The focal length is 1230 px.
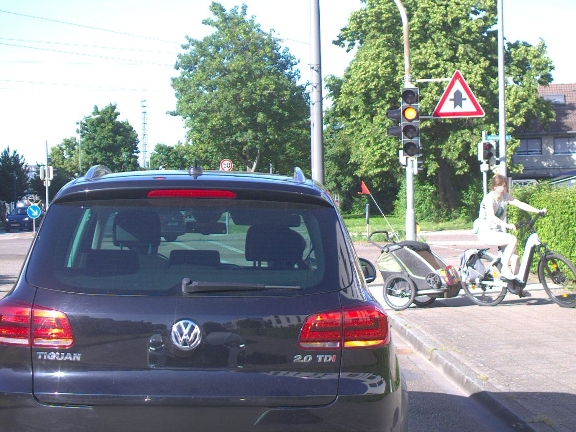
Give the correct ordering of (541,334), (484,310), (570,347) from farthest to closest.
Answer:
(484,310) → (541,334) → (570,347)

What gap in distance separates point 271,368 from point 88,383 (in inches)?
27.6

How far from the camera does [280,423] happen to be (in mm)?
4646

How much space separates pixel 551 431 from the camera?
7.74 m

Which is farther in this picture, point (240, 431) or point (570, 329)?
point (570, 329)

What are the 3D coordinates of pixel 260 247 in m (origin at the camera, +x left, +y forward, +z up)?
(0.11, 4.81, -0.12)

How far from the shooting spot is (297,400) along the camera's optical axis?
15.4 ft

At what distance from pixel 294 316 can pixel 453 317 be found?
35.3 feet

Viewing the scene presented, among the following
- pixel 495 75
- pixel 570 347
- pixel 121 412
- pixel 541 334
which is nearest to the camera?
pixel 121 412

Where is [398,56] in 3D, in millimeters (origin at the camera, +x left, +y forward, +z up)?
(-4442, 49560, 6364)

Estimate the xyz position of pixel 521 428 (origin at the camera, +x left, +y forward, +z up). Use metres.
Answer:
(-1.55, 8.23, -1.40)

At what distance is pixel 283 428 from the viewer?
4.67 meters

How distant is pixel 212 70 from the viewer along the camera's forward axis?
6814 cm

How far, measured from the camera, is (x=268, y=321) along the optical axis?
475 centimetres

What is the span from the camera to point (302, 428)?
467cm

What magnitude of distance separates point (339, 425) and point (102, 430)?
898 mm

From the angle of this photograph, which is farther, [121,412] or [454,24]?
[454,24]

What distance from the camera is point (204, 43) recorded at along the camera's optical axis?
6870 centimetres

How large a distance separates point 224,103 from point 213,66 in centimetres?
222

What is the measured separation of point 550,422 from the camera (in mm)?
8063

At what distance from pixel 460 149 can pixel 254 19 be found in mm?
22951

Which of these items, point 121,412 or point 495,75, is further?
point 495,75

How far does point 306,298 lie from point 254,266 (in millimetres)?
260
